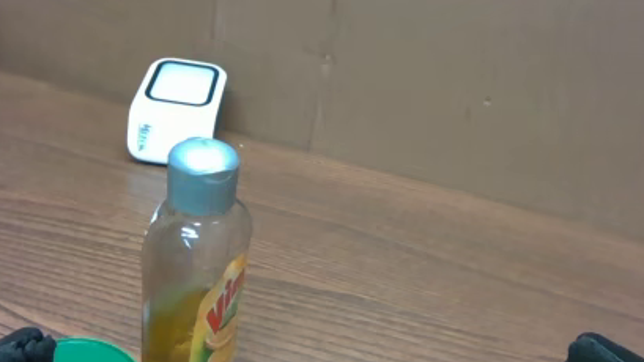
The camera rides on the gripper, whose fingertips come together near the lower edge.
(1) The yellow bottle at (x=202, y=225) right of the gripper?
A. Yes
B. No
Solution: B. No
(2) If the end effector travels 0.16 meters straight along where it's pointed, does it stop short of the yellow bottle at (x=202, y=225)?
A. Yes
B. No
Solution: B. No
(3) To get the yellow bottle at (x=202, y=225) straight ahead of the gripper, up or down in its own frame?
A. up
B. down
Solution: B. down
